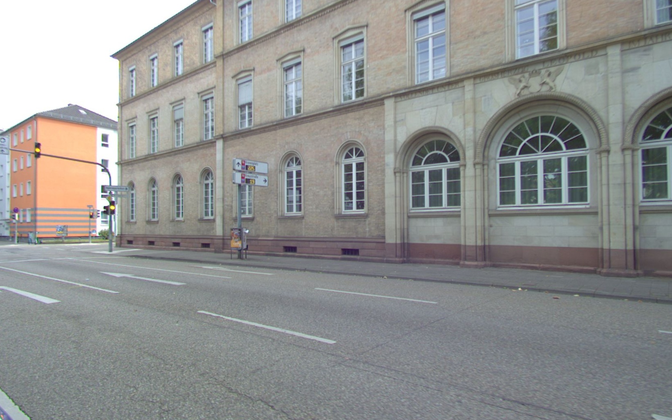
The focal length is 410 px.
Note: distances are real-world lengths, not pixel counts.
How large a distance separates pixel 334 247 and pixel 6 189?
160ft

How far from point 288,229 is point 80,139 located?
35592mm

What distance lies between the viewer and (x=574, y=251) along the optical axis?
449 inches

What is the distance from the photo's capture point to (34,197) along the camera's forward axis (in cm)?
3897

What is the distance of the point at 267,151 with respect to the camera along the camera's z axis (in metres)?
18.7

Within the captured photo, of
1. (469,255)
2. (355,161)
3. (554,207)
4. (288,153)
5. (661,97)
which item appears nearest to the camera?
(661,97)

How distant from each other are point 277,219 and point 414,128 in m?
7.38

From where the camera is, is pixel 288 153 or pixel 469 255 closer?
pixel 469 255

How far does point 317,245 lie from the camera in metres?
16.5

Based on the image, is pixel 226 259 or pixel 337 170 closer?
pixel 337 170

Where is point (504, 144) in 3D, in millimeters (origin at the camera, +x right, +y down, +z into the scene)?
(5149, -1949, 12699)

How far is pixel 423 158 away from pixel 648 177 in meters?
6.22

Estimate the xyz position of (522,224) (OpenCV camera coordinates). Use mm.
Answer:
(5500, 429, 12263)

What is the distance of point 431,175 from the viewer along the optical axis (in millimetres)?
14265

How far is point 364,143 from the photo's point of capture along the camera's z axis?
15370mm

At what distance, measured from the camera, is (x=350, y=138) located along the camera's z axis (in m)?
15.7

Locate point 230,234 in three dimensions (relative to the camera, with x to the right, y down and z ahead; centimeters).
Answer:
(-527, 121, 2023)

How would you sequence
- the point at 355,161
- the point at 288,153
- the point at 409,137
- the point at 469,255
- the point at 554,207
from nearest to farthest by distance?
the point at 554,207, the point at 469,255, the point at 409,137, the point at 355,161, the point at 288,153

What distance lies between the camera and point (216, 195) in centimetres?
2096

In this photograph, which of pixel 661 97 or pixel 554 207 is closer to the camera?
pixel 661 97

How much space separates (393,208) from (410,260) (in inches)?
74.0

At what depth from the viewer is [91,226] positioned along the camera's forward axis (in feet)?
140

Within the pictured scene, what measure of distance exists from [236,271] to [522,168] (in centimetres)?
967
